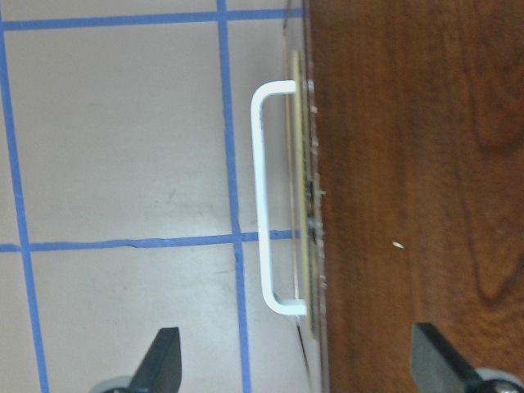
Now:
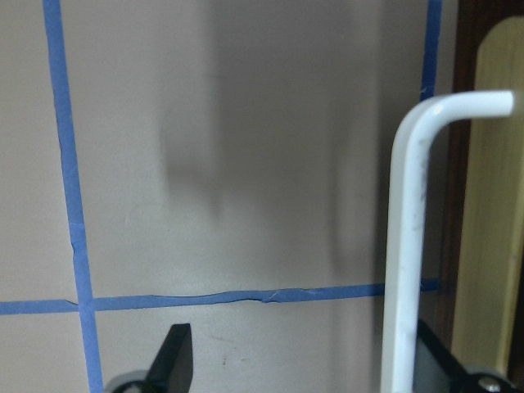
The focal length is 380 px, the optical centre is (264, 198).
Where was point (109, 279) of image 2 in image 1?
[38, 231]
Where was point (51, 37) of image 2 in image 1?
[3, 88]
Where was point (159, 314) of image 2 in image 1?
[69, 254]
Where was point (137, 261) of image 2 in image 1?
[55, 219]
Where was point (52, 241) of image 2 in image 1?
[5, 207]
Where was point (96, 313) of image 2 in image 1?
[31, 253]
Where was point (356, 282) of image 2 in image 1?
[196, 234]
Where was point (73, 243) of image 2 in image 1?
[17, 208]
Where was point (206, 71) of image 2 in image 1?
[90, 102]
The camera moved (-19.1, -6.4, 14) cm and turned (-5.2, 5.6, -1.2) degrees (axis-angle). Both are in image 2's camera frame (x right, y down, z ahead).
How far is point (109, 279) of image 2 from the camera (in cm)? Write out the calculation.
In image 1: (38, 231)
Lens distortion: small
Corrected for the turn = (38, 231) rotated by (5.2, -5.6, 1.2) degrees = (-15, 192)
Disparity in x = -15 - 109 = -124 px
Pixels from centre = -15 - 264 = -279 px
Depth = (focal length · move right - pixels from centre · move ahead) / disparity = (380 · (-19.1) - (-279) · 14) / (-124) = (-7258 - (-3906)) / (-124) = -3352 / (-124) = 27.0 cm
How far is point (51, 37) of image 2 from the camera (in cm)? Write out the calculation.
In image 1: (3, 88)
Lens distortion: small
Corrected for the turn = (3, 88) rotated by (5.2, -5.6, 1.2) degrees = (-63, 32)
Disparity in x = -63 - 51 = -114 px
Pixels from centre = -63 - 264 = -327 px
Depth = (focal length · move right - pixels from centre · move ahead) / disparity = (380 · (-19.1) - (-327) · 14) / (-114) = (-7258 - (-4578)) / (-114) = -2680 / (-114) = 23.5 cm
